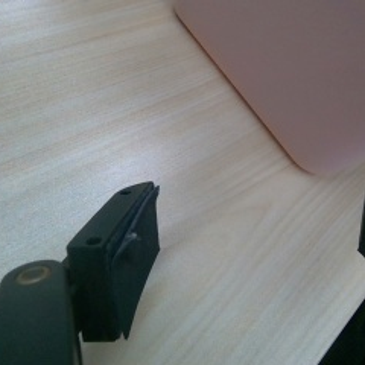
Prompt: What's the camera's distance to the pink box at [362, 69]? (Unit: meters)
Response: It's roughly 0.132 meters from the lens.

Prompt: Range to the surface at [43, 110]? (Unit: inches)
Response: The surface at [43, 110] sits about 6.4 inches away.

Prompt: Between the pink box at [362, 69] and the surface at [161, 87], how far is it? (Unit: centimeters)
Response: It's about 10.3 centimeters.

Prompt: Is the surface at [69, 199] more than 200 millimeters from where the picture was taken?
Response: no

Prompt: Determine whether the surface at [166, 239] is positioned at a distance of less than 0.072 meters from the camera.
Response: no

